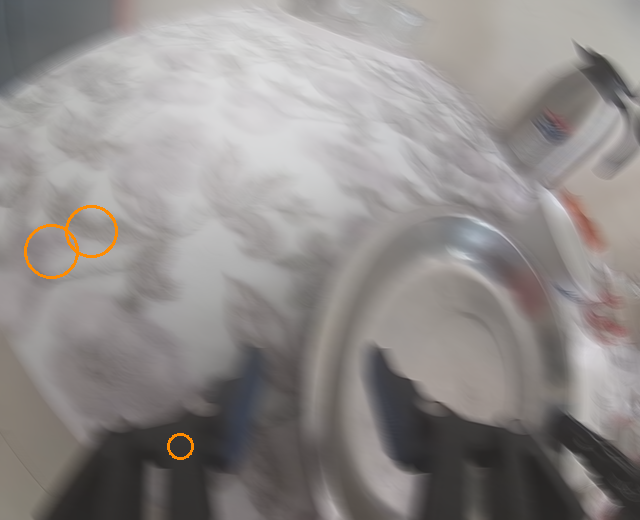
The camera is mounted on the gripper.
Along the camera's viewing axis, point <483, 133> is 360 millimetres out.
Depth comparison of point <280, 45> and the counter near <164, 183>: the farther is point <280, 45>.
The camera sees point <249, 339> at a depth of 124 millimetres.
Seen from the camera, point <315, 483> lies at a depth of 77 millimetres.
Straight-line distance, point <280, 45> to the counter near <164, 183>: 256 millimetres.
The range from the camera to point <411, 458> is 60 millimetres.
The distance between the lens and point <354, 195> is 187 millimetres.
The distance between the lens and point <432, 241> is 175 millimetres.
